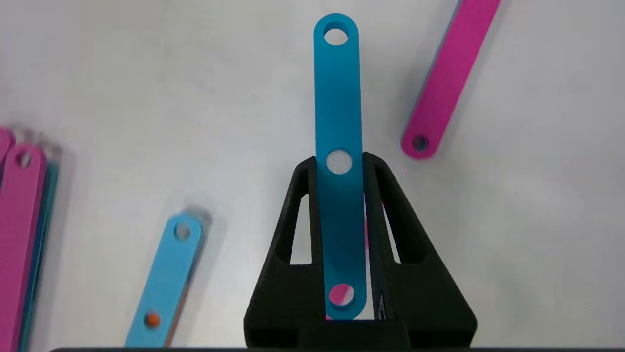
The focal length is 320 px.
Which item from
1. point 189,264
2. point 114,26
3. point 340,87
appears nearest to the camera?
point 340,87

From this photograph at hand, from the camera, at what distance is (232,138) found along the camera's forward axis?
0.187 metres

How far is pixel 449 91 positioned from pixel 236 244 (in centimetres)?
14.8

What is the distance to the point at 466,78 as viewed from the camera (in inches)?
6.92

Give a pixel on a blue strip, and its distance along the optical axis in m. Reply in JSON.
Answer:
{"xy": [339, 98], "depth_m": 0.128}

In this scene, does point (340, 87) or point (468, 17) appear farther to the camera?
point (468, 17)

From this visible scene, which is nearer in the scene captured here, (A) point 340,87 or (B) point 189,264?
(A) point 340,87

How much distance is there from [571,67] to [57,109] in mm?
308

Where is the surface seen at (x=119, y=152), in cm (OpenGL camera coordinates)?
(-11.5, 1.6, -18.7)

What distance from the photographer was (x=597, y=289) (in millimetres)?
180

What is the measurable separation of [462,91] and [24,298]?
10.57 inches

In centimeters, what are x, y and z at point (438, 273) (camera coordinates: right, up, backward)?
(3.2, -2.4, -8.3)

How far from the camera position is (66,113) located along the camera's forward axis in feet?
0.618

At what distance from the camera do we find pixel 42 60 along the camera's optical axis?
190 millimetres

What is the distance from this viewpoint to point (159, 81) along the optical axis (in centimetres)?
18.9

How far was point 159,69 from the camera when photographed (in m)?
0.190

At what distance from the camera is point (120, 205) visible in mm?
185

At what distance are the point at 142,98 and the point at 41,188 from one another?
2.95 inches
